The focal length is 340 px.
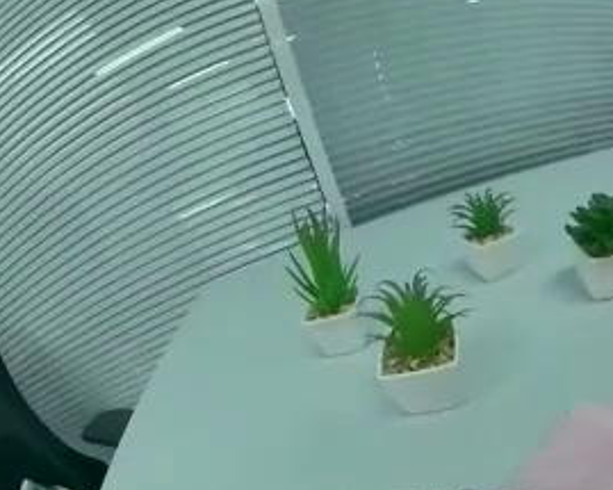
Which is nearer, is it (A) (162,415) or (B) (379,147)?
(A) (162,415)

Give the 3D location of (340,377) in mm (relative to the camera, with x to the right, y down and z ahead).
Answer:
(25, 111, 280)

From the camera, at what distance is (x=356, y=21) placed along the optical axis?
0.65m

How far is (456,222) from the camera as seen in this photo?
1.638ft

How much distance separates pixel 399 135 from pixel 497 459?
66.3 centimetres

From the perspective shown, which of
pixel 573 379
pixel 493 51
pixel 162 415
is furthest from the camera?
pixel 493 51

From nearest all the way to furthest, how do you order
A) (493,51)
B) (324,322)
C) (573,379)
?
1. (573,379)
2. (324,322)
3. (493,51)

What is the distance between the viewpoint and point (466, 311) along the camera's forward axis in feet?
0.94

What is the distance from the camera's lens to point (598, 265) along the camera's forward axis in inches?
7.93

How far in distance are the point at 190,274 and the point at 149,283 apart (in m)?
0.10

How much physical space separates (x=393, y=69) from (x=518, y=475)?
2.363 ft

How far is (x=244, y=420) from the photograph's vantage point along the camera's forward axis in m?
0.28

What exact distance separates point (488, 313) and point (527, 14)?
0.73m

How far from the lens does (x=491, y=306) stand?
27.4cm

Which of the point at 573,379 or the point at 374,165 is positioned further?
the point at 374,165

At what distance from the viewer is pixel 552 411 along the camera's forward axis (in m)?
0.15

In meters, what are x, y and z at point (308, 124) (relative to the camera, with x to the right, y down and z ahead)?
(-0.003, -0.229, 0.683)

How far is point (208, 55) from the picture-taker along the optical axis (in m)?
0.67

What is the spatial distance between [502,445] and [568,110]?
0.84 metres

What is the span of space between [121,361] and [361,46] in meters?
0.87

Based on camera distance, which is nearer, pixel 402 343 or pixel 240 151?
pixel 402 343

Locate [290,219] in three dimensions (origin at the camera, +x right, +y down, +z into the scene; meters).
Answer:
(-0.033, -0.052, 0.750)

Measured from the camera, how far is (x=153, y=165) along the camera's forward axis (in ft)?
2.37
